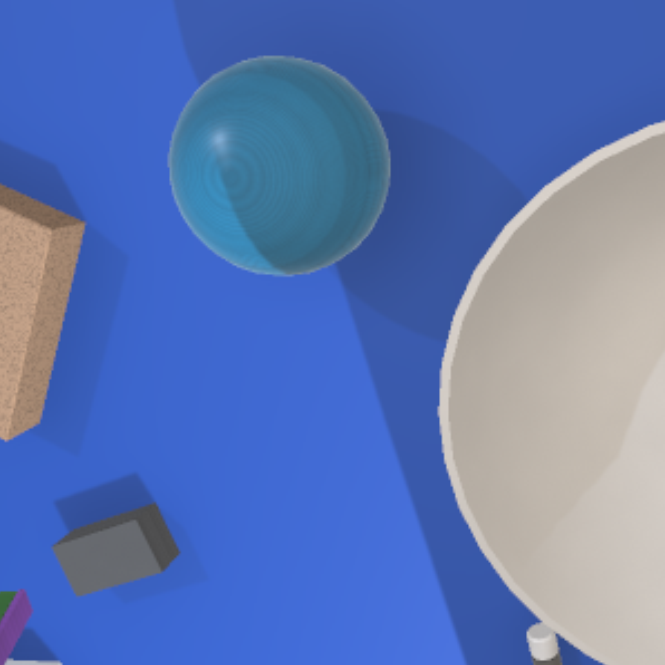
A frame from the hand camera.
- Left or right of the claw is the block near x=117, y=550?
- The answer is left.
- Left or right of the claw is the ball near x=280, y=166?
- The answer is left.
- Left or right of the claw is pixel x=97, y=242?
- The answer is left.
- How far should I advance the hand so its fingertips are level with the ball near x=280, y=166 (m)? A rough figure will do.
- 0.12 metres in the pointing direction.
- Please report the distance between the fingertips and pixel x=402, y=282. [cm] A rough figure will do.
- The fingertips are 17 centimetres from pixel x=402, y=282.
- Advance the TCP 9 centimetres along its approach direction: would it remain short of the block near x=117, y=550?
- Yep
